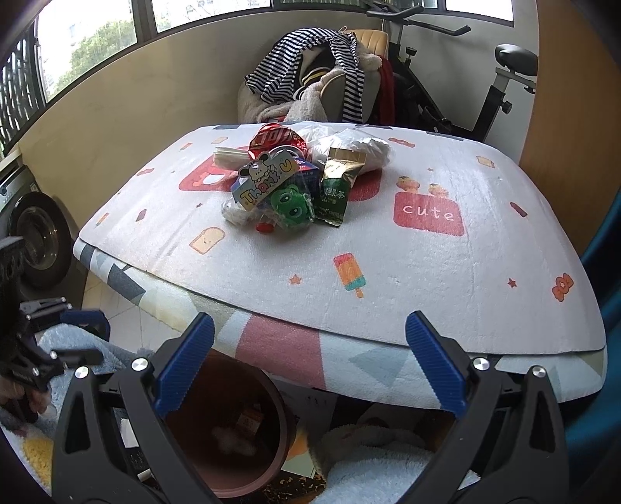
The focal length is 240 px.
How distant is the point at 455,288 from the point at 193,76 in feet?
4.263

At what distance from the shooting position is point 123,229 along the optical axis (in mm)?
347

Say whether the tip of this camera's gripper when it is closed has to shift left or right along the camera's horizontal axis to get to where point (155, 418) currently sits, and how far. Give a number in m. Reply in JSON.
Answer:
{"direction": "left", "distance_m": 0.044}

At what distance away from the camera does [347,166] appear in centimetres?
29.3

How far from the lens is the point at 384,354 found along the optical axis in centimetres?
17.4

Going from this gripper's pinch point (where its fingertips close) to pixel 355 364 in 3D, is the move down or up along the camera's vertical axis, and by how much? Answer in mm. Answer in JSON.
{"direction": "down", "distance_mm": 56}

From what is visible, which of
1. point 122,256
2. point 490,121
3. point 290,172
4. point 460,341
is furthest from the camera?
point 490,121

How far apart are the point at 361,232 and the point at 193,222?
239mm

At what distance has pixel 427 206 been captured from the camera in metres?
0.289

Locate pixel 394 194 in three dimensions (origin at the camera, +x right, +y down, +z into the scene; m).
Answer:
(0.117, -0.077, 0.315)

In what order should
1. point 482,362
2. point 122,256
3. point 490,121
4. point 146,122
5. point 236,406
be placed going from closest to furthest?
point 482,362
point 122,256
point 236,406
point 490,121
point 146,122

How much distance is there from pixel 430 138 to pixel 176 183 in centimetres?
57.1

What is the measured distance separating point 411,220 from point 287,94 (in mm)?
844

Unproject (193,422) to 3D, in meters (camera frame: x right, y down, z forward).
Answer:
(-0.254, 0.375, 0.366)

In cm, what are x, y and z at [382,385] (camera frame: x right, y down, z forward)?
(5.6, 10.7, 16.1)

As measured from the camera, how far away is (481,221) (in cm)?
26.1

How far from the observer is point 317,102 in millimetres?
655

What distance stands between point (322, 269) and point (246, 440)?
478 mm

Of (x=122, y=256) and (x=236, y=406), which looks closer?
(x=122, y=256)

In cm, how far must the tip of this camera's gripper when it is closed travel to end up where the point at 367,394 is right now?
9.6

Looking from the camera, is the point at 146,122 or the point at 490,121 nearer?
the point at 490,121

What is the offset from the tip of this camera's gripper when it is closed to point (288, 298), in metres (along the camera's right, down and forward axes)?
(-0.022, 0.010, 0.092)

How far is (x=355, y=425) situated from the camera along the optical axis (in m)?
0.388

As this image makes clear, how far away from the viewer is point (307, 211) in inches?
10.78

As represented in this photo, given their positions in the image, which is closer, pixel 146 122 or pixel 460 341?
pixel 460 341

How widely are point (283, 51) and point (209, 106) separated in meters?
0.475

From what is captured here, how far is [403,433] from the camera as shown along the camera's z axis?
11.41 inches
